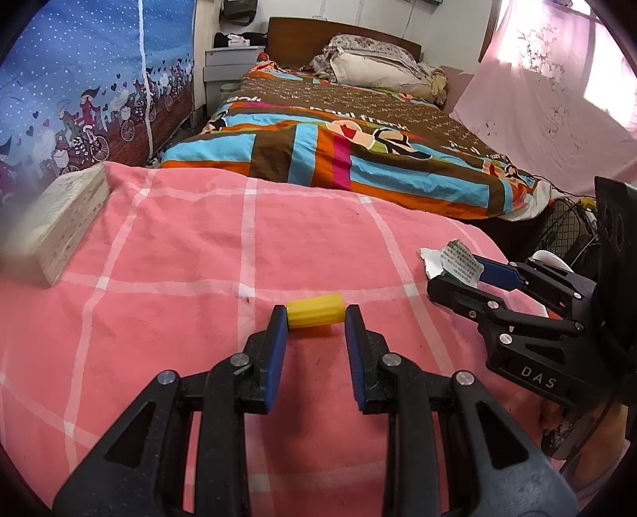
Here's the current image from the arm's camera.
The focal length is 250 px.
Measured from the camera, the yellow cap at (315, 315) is 11.7 centimeters away.
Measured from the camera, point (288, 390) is 10.1 centimeters away.
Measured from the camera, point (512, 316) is 9.4 centimeters away.
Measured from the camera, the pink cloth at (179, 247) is 14.8 centimeters away.
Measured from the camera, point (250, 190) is 20.2 centimeters away.
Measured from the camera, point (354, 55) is 130.9 centimeters away.
